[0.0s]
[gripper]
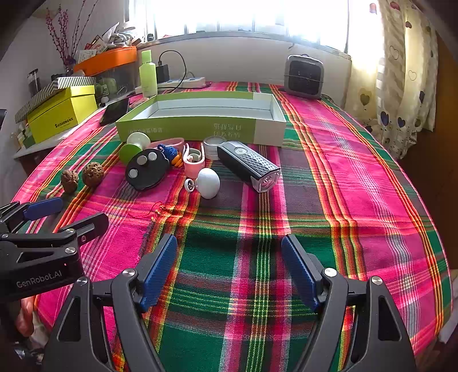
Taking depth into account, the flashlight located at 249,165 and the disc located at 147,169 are 0.099 meters apart.
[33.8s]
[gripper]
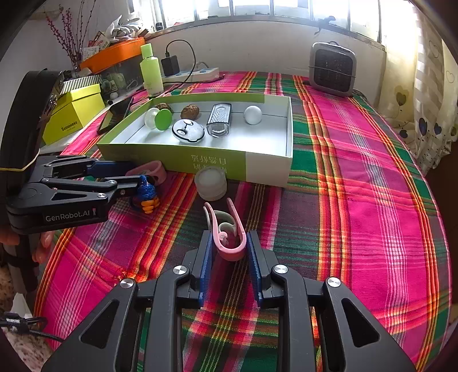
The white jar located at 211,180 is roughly 0.027 meters across.
